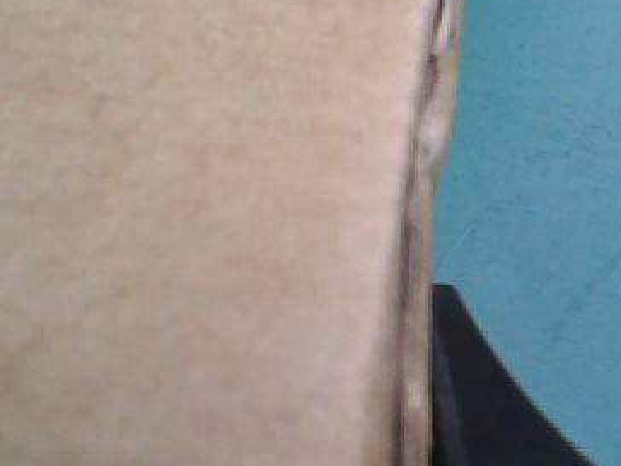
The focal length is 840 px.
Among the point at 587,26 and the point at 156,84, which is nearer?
the point at 156,84

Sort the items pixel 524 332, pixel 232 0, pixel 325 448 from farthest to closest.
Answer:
pixel 524 332 → pixel 232 0 → pixel 325 448

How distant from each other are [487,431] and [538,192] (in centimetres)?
18.8

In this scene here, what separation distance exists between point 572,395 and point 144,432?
0.638 feet

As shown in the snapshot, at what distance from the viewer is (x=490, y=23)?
0.937ft

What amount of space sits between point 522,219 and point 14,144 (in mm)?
201

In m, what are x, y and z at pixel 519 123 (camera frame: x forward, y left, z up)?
(0.270, -0.068, 0.035)

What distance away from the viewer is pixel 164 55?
84 millimetres

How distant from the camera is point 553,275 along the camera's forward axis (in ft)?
0.825

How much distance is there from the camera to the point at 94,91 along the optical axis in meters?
0.082

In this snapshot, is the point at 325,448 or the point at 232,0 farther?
the point at 232,0

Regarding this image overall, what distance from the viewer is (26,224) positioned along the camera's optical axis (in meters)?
0.076

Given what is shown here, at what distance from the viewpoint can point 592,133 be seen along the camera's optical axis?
0.267m

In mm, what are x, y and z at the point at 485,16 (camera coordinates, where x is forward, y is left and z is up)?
(287, -61, 76)

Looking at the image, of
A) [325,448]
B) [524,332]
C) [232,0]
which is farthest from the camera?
[524,332]

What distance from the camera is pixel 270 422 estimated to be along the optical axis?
0.219ft

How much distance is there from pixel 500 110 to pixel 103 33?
0.206 m

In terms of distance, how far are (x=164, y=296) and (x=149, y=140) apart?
0.016m

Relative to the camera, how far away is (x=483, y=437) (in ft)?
0.273

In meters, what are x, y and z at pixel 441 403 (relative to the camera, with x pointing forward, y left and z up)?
(0.088, -0.013, -0.017)

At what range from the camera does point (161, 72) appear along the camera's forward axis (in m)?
0.083

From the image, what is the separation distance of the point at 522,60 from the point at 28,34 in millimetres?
221
